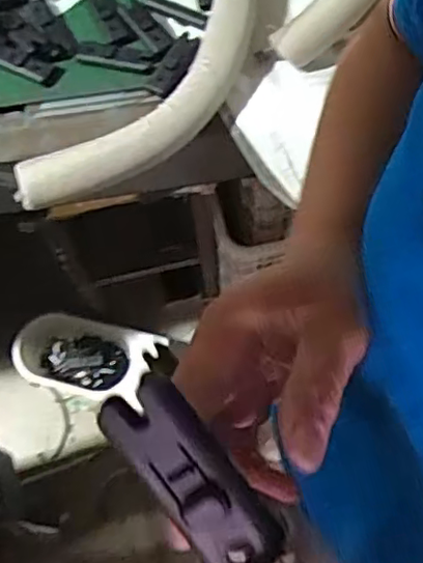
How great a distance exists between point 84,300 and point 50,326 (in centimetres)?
12.1

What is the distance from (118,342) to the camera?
4.598 feet

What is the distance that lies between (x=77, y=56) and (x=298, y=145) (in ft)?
0.83

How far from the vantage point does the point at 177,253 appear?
1267 mm

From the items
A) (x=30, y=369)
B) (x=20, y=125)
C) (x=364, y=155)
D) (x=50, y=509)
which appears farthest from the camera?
(x=30, y=369)

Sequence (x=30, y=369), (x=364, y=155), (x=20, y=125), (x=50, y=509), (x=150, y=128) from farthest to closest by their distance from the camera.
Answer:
1. (x=30, y=369)
2. (x=50, y=509)
3. (x=20, y=125)
4. (x=150, y=128)
5. (x=364, y=155)

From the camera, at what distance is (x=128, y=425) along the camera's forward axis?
0.21 m

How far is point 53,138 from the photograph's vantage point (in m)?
0.64

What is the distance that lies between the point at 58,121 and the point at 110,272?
0.62 meters

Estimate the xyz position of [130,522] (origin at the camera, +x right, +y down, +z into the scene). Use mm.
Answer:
(-148, 439, 1240)

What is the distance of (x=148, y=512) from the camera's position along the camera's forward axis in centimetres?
124.6

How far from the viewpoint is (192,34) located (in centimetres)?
67.5

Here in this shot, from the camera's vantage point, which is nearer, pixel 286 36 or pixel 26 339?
pixel 286 36

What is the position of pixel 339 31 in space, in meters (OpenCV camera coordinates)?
(0.127, -0.247, 0.623)

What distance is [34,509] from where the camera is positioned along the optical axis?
3.776ft

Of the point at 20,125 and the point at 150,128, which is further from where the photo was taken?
the point at 20,125

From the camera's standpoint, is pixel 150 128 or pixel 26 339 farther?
pixel 26 339

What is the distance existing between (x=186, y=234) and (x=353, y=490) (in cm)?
92.8

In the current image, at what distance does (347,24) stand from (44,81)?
1.034ft

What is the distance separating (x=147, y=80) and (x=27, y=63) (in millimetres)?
127

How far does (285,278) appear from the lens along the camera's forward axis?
26.2 cm

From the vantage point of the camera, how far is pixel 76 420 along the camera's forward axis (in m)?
1.39

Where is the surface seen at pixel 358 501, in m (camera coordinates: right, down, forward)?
(0.074, 0.110, 0.332)
